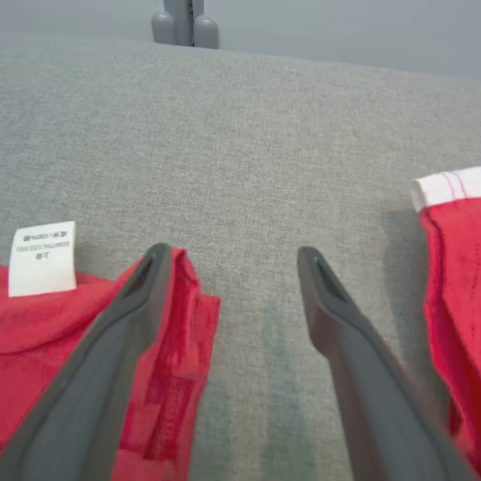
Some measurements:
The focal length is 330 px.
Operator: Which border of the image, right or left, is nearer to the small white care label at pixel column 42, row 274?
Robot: left
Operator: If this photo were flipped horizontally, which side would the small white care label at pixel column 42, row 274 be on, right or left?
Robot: right
